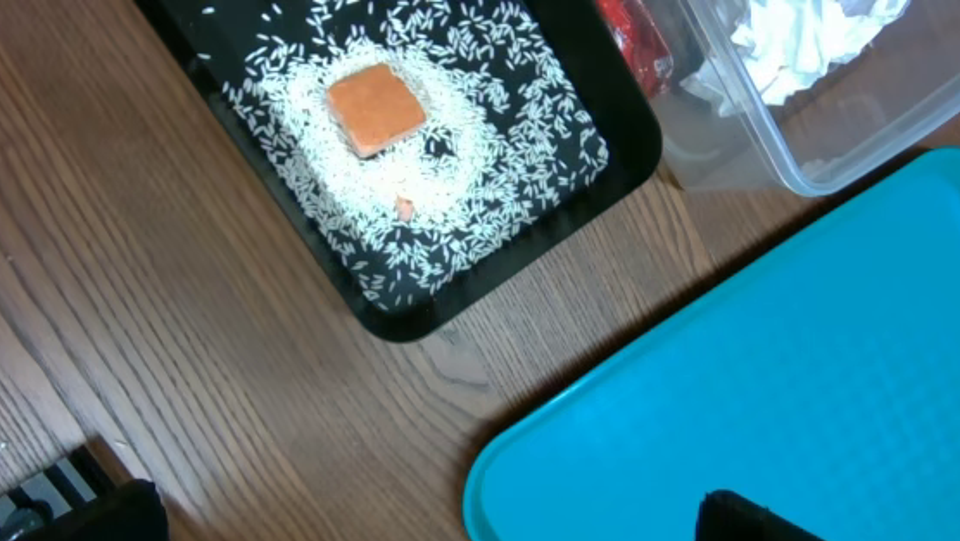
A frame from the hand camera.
Q1. Up or down from the gripper's aim in the wrist cam: how far to the black tray at pixel (x=574, y=28)?
A1. Should be 78 mm up.

Q2. Estimate the distance from the camera to the black tray at pixel (x=574, y=28).
A2. About 297 mm.

Q3. Would lining up on the black tray at pixel (x=574, y=28) mean heading right?
A3. Yep.

